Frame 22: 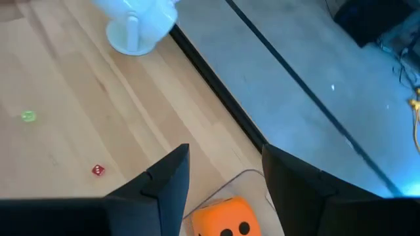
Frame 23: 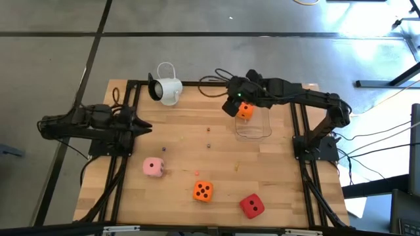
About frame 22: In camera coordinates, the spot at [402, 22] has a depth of 2.1 metres.
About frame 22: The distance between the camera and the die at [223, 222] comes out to 0.3 metres.
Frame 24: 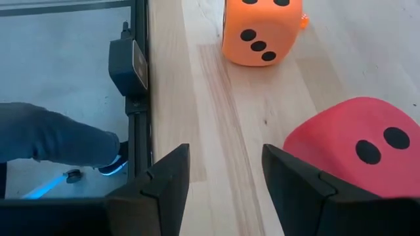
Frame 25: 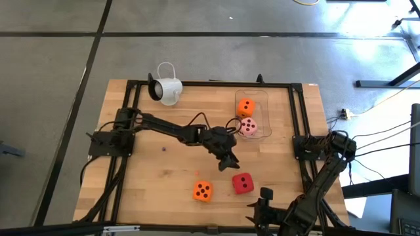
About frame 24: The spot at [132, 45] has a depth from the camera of 0.2 metres.
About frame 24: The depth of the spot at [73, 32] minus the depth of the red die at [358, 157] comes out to 1.3 metres.
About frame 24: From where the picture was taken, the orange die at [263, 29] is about 0.2 metres away.
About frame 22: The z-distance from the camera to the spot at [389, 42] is 2.5 metres.
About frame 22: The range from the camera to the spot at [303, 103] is 1.8 metres.
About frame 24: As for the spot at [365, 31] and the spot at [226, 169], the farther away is the spot at [365, 31].
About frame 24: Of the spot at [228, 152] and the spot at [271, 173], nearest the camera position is the spot at [271, 173].
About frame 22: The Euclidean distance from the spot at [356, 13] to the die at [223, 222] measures 2.7 metres.
